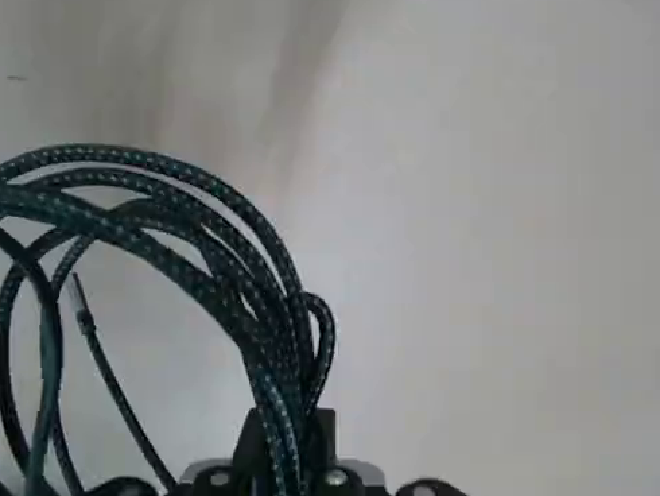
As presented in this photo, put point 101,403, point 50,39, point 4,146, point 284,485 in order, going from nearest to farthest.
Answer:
point 284,485, point 50,39, point 4,146, point 101,403

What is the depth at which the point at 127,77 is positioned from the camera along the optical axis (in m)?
0.32

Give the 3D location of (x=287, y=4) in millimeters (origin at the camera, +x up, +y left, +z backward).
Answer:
(140, 25, -306)

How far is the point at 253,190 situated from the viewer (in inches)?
13.84

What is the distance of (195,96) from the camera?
325mm

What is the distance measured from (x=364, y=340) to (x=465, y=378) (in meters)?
0.09

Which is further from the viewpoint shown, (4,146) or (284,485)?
(4,146)

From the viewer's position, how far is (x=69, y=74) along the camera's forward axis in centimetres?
31.8

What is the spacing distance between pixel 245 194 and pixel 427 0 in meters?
0.16

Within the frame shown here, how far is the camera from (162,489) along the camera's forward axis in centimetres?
44.0

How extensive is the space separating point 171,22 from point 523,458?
443 millimetres

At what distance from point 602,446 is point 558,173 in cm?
26.4

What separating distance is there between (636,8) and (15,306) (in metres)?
0.44

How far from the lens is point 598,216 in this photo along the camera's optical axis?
0.36 meters

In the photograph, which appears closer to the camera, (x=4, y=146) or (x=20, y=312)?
(x=4, y=146)

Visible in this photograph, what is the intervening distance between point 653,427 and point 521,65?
13.29 inches

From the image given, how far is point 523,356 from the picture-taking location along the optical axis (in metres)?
0.41

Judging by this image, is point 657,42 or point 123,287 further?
point 123,287

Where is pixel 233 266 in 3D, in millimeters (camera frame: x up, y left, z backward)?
(-5, 26, -142)

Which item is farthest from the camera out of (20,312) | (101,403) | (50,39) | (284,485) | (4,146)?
(101,403)

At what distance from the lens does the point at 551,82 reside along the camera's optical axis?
32.6 centimetres

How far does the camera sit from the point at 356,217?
36.1 cm

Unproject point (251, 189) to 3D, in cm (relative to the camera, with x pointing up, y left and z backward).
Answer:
(3.9, 5.3, -35.1)
